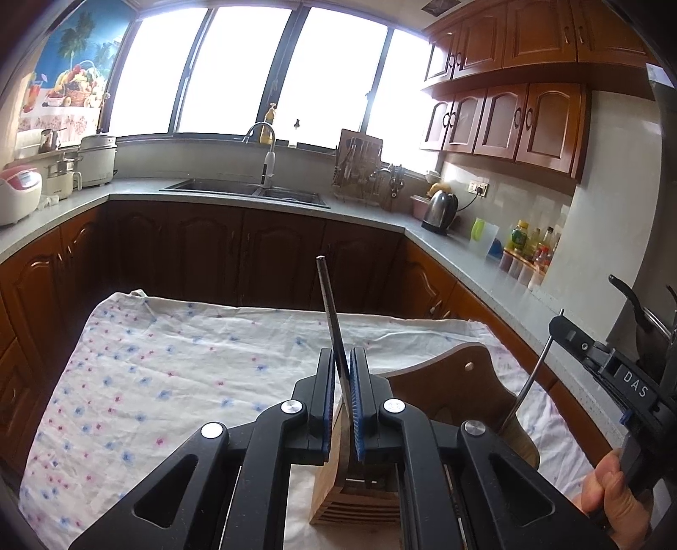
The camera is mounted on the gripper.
point [447, 497] distance to camera: 4.1 cm
point [293, 288] vs point [426, 93] closest: point [293, 288]
point [323, 97] distance to camera: 126.3 cm
depth reading for point [309, 257]: 100.0 cm
depth to point [335, 93]: 125.4 cm
line length point [447, 497] to point [426, 93]: 179.3 cm
point [409, 297] range from camera: 100.0 cm
